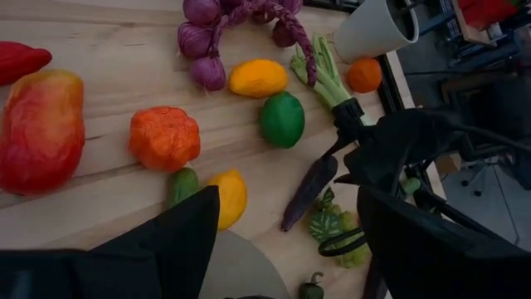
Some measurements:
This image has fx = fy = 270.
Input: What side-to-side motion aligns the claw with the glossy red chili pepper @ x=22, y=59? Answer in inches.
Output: Left 9.4 in
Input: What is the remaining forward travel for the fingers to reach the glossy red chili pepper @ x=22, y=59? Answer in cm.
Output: 16.4 cm
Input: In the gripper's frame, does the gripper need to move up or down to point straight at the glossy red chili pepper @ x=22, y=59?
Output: Up
